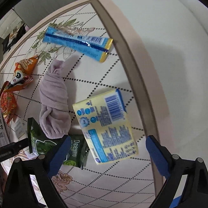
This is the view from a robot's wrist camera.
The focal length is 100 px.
Given the green snack bag at 45,143 and the spot at 74,134, return the one closer to the camera.
Answer: The green snack bag at 45,143.
Given the yellow tissue pack at 105,123 and the blue tube pack at 77,43, return the one closer to the camera.
Answer: The yellow tissue pack.
The rolled lilac sock at 54,103 is how far from the green snack bag at 45,143? No need to be exact.
Answer: Approx. 65 mm.
Kindly provide the distance between the blue tube pack at 77,43 and the yellow tissue pack at 105,123. No need to be exact.
Answer: Approx. 134 mm.
What's the 3D distance the spot at 83,44 to the spot at 71,36? No need to be exact.
Answer: Approx. 31 mm.
